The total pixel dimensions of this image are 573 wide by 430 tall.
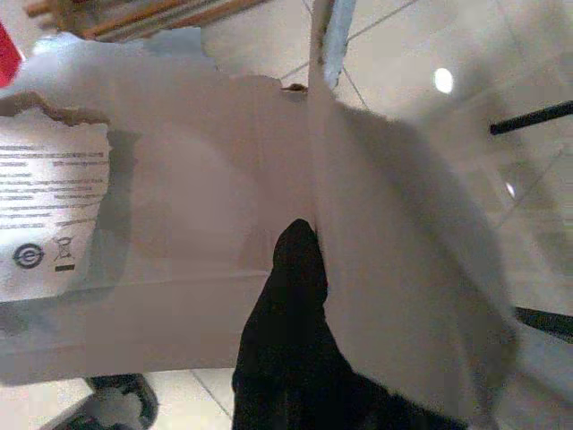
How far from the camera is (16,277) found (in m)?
0.120

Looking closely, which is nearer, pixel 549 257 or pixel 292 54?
pixel 292 54

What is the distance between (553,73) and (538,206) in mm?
339

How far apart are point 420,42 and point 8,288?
83.0cm

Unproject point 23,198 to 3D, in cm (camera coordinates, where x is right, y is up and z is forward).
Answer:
(-9.2, 0.5, 12.5)

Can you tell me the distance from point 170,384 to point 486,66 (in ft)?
3.011

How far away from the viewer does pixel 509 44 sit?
85.8 cm

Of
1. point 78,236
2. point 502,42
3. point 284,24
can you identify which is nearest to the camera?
point 78,236

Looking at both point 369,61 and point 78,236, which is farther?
point 369,61

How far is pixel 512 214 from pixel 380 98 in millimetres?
430

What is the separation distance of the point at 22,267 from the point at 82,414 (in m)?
0.375

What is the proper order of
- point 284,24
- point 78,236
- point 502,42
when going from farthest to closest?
point 502,42
point 284,24
point 78,236

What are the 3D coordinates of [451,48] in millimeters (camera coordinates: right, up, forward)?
(355, 362, 796)

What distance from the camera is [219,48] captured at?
572 mm

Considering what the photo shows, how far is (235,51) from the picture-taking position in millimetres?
584

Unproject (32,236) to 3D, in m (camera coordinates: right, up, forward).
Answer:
(-0.089, -0.008, 0.126)

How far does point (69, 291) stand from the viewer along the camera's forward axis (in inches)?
5.09

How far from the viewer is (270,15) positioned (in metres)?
0.608

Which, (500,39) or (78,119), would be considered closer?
(78,119)

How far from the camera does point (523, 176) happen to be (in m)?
0.859

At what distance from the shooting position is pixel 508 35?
856mm

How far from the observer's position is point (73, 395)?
20.46 inches

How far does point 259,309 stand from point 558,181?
107.4cm
